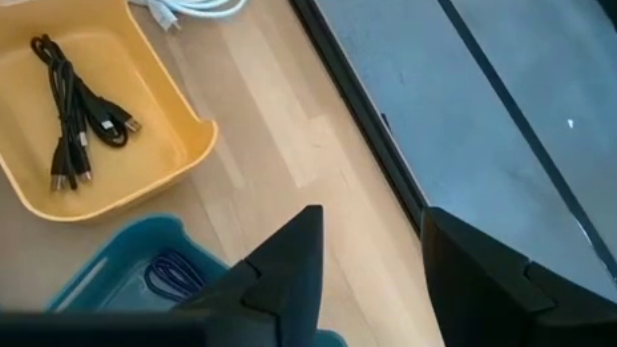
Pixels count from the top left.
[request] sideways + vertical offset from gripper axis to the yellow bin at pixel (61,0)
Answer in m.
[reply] left by 0.252 m, then up by 0.047 m
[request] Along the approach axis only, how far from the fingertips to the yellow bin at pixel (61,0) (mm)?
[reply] 302 mm
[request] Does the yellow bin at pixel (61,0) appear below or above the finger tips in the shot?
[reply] above
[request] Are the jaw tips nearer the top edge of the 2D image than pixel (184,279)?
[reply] yes
